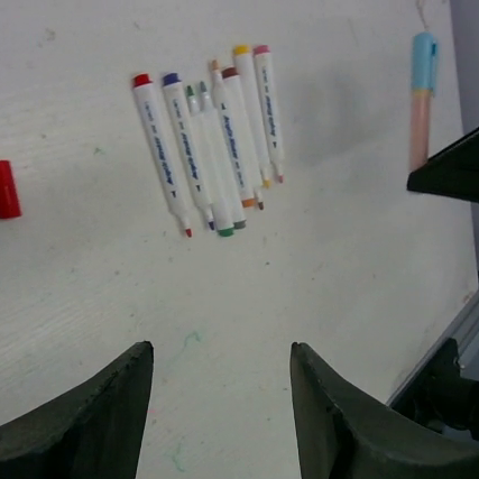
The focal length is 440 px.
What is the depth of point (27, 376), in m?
0.251
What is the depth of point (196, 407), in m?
0.339
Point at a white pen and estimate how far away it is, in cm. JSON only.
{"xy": [144, 89], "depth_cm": 28.2}
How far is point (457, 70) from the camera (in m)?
0.671
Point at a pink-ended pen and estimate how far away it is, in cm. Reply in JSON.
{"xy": [425, 45], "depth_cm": 31.4}
